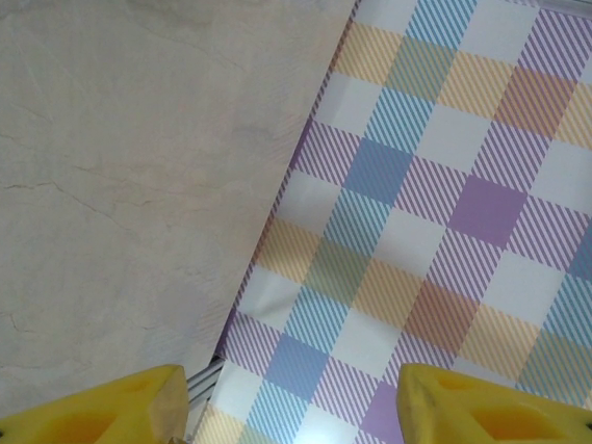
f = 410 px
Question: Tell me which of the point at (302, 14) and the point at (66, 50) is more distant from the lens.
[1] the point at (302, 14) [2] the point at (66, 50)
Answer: 1

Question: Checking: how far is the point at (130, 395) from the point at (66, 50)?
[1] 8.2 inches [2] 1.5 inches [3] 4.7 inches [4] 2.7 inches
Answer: 1

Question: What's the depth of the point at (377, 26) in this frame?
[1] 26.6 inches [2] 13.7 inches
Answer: 1

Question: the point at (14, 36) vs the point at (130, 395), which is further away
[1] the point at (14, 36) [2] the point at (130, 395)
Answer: 1

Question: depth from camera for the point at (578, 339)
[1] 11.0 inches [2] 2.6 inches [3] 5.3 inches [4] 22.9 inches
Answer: 4

